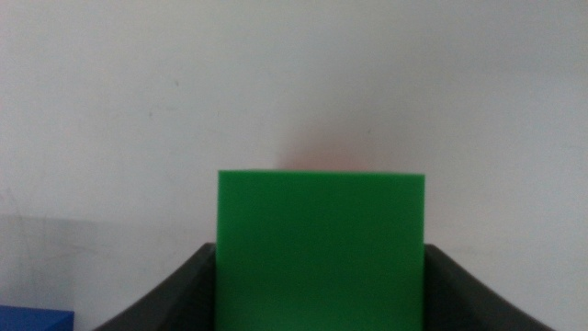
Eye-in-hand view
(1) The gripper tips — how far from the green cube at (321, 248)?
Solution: 1.7 cm
